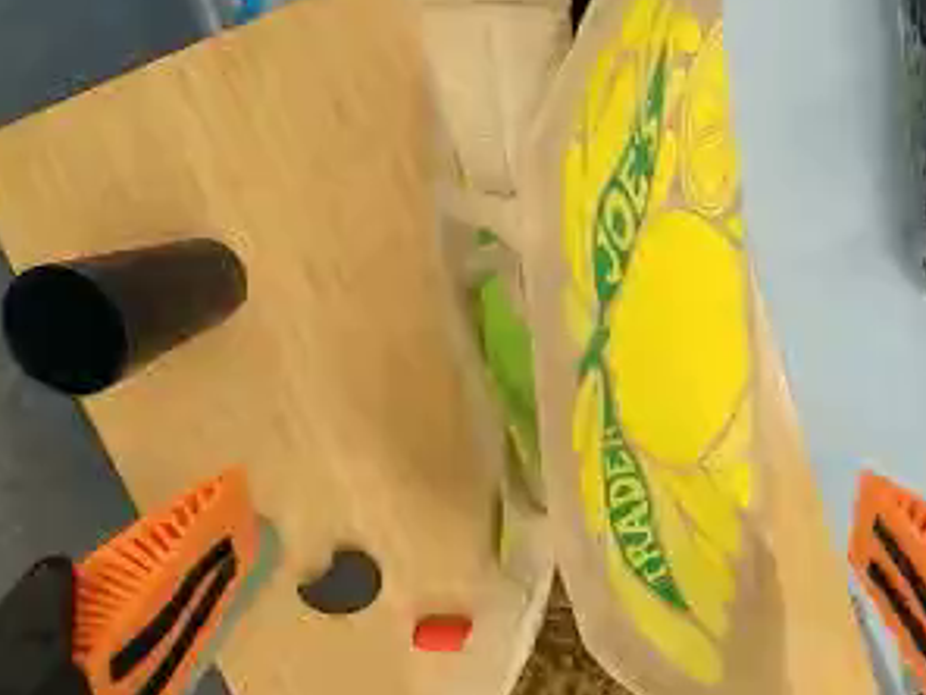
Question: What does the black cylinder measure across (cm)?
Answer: 8

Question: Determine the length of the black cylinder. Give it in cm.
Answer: 16

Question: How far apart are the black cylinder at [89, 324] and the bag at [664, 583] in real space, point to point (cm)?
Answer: 44

